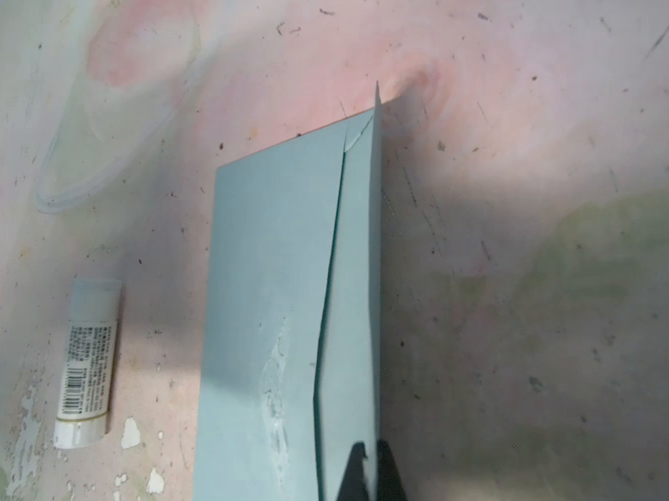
(1) Give me the depth of the spot at pixel 627,388. In centimetres, please.
Solution: 9.0
(2) Could you estimate how far the spot at pixel 206,491 is from the camera in centimetres?
Solution: 17.5
(3) The spot at pixel 579,29: less than 6 centimeters from camera? Reply YES or NO.
Solution: NO.
(4) I need the actual distance from the spot at pixel 288,18 to the spot at pixel 206,491, not the on-screen one. In centimetres, please.
Solution: 23.7
(5) Looking at this photo, is the spot at pixel 646,185 or the spot at pixel 529,55 farther from where the picture was taken?
Solution: spot at pixel 529,55
